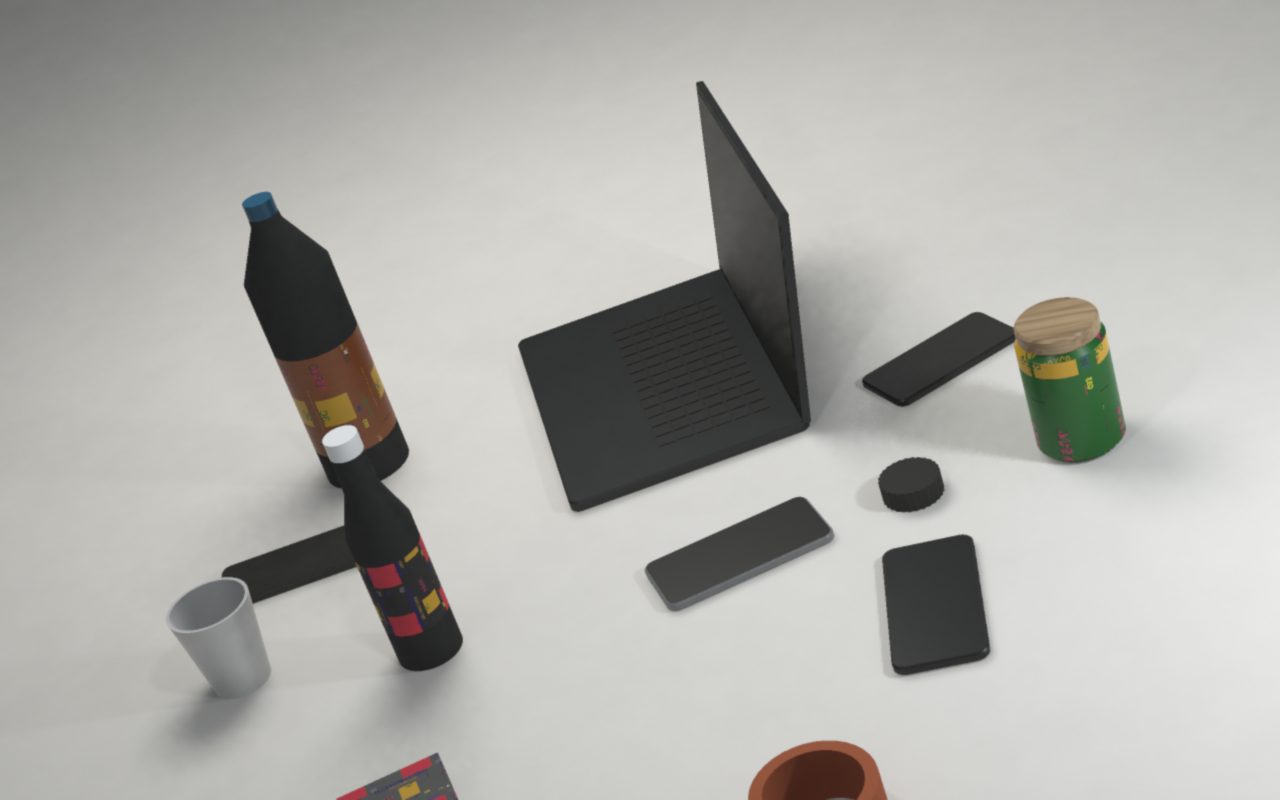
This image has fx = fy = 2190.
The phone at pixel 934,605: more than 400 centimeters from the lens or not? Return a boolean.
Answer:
false
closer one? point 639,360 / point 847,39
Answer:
point 639,360
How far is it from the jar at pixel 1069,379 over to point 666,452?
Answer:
approximately 41 centimeters
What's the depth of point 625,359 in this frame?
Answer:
approximately 224 centimeters
